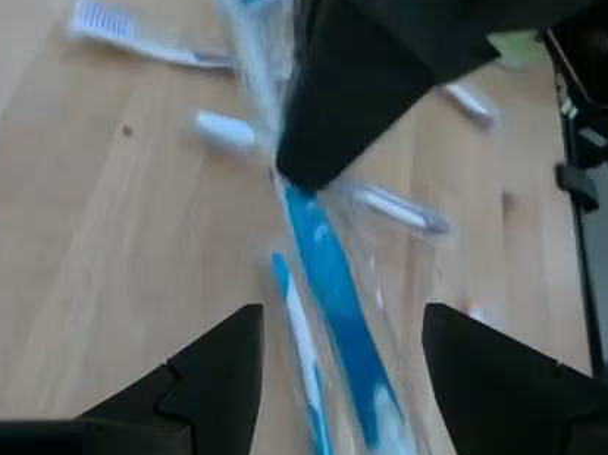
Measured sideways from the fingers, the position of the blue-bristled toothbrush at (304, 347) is 0.007 meters left.
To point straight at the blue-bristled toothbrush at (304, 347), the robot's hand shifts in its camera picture down.
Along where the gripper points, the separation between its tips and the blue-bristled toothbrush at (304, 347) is 0.115 meters.
